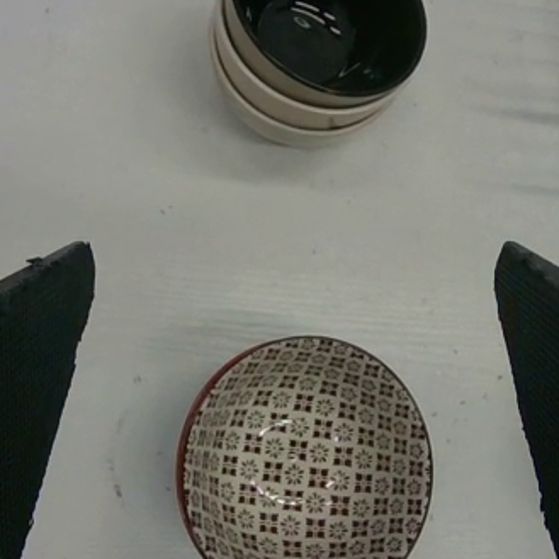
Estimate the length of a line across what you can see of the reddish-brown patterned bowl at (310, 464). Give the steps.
Actual span ≈ 11.7 cm
Opposite edges: (177, 461), (432, 461)
Span in the image = 432 − 177 = 255 px
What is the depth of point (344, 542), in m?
0.318
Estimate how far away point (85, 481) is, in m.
0.336
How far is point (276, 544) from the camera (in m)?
0.319
